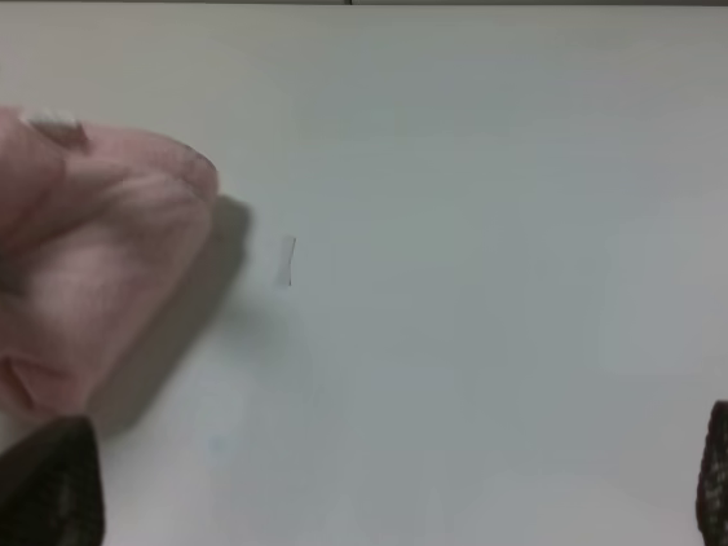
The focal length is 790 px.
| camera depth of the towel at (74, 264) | 41 centimeters |
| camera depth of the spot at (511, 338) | 45 centimeters |
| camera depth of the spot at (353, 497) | 40 centimeters |
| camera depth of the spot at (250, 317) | 46 centimeters |
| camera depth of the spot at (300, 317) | 47 centimeters |
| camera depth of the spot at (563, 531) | 38 centimeters |
